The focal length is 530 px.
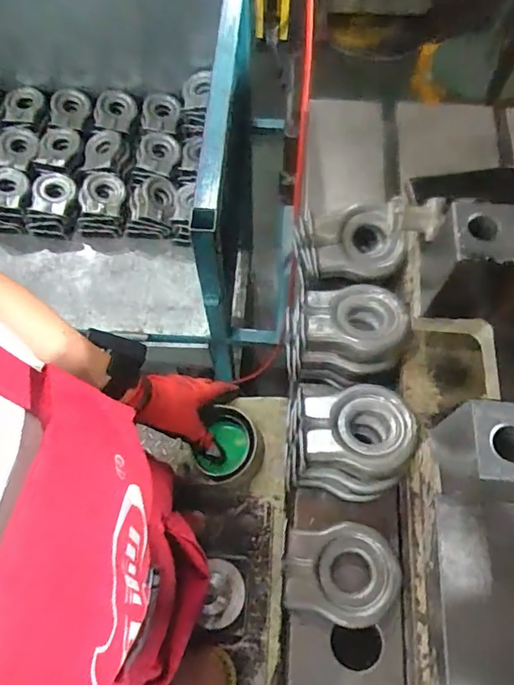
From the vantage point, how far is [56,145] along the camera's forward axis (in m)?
1.194

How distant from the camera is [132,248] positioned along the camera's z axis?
3.879 ft

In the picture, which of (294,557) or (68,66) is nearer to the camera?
(294,557)

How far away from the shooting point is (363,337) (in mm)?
579

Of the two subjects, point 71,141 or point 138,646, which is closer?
point 138,646

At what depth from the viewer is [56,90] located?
1235mm

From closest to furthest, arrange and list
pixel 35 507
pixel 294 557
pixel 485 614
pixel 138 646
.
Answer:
1. pixel 35 507
2. pixel 138 646
3. pixel 485 614
4. pixel 294 557

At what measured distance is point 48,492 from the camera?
0.262 meters

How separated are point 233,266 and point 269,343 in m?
0.718

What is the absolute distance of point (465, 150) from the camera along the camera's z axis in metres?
0.752

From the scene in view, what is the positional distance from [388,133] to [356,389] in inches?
19.08

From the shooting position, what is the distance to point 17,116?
1200mm

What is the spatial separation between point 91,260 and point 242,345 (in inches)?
15.32

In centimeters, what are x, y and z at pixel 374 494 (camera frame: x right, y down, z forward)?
(12.4, 16.0, 55.6)

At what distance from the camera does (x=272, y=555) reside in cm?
57.8

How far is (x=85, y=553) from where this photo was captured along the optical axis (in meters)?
0.277

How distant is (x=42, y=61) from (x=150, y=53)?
250 mm

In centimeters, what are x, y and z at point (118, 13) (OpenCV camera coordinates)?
(-31.3, -74.3, 119.6)

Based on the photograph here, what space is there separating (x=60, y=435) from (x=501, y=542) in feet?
1.249

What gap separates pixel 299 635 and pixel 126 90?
3.960 ft

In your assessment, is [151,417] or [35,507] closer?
[35,507]

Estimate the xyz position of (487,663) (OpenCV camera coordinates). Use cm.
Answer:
(18.3, 25.5, 42.0)

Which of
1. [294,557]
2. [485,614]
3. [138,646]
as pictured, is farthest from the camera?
[294,557]
